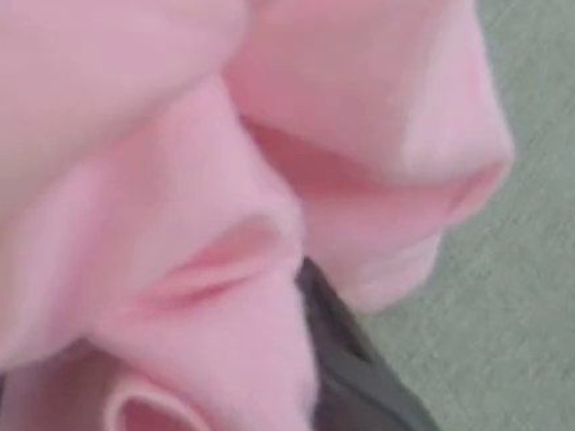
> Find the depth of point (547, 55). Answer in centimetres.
21.6
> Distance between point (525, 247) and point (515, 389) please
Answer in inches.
1.5
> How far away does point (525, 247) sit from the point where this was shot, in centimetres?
19.5
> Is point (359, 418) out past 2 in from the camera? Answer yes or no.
yes
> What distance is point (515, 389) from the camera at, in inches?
7.3
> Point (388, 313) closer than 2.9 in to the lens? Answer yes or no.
no
